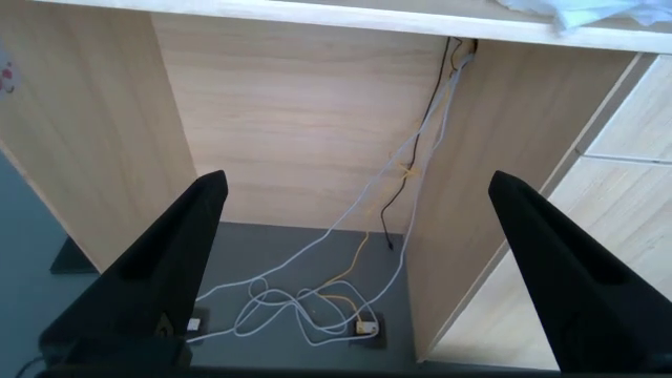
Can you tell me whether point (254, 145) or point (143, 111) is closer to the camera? Point (143, 111).
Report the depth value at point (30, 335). About 1054 mm.
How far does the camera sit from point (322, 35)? About 821 mm.
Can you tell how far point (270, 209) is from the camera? About 1284 mm.
